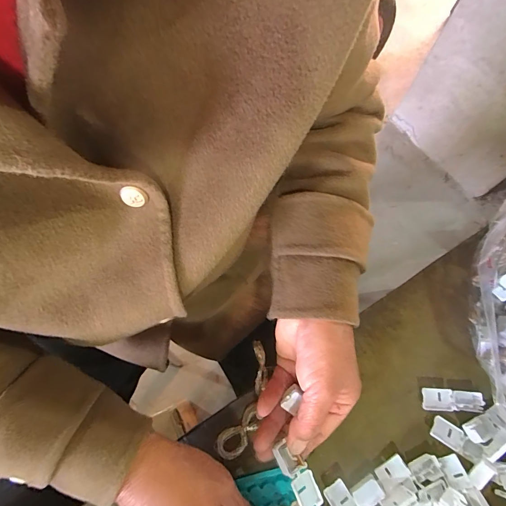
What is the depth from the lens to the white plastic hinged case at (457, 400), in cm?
30.5
